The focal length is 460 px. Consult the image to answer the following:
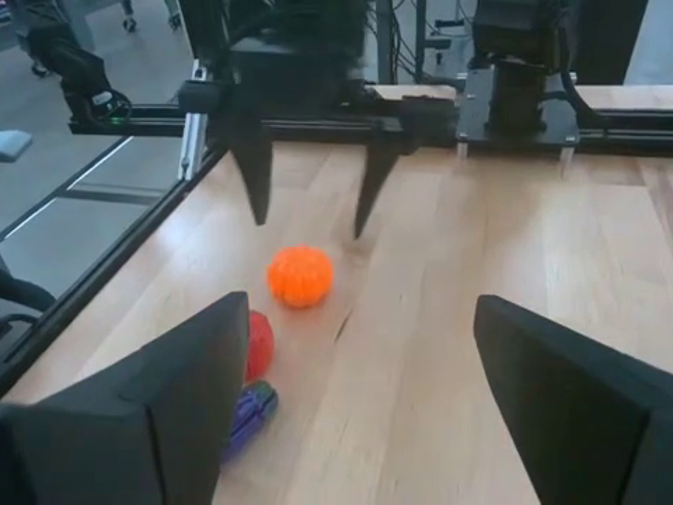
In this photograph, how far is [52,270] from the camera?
1.79 m

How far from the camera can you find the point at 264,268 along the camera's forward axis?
16.21 inches

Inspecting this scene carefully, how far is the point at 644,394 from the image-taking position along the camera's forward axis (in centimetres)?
6.5

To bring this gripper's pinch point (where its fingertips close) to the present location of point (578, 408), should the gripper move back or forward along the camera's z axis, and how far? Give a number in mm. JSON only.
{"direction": "back", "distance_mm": 35}

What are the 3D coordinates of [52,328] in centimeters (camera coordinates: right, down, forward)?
(-23.8, 6.4, 37.0)

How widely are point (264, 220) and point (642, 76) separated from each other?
295.1 centimetres

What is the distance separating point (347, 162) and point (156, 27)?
14.231 feet

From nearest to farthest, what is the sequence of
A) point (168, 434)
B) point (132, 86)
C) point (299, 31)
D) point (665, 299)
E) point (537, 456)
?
1. point (168, 434)
2. point (537, 456)
3. point (299, 31)
4. point (665, 299)
5. point (132, 86)

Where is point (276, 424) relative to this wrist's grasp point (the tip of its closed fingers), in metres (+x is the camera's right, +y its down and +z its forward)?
(-0.045, 0.092, 0.183)

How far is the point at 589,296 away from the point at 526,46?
0.25 m

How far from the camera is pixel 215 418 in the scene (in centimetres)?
8.2

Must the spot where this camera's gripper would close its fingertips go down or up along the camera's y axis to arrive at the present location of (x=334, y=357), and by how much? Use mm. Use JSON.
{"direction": "down", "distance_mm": 57}

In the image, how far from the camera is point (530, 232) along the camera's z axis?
0.41 m

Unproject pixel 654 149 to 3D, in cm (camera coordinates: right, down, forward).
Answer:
(32.9, -10.7, 48.3)

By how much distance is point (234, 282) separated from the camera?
400 mm

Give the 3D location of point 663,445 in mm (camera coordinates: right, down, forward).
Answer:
(42, 25, 60)

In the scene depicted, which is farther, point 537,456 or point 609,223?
point 609,223

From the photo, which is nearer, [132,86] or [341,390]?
[341,390]

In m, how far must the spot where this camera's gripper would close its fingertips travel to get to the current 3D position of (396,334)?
0.24

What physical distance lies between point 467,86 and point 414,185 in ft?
0.69

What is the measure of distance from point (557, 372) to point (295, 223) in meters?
0.39

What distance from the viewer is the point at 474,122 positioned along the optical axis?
1.734 feet

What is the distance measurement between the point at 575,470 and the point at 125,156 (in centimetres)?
284.9

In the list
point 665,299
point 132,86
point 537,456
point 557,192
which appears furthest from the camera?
point 132,86

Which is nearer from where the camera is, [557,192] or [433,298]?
[433,298]

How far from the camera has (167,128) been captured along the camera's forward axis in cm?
64.6

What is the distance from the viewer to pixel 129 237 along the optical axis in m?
0.46
